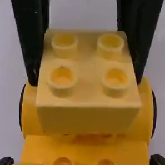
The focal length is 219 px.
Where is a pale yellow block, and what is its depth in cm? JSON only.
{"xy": [89, 117], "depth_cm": 7.0}
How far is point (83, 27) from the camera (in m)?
0.177
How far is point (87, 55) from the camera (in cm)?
7.6
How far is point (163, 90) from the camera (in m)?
0.135
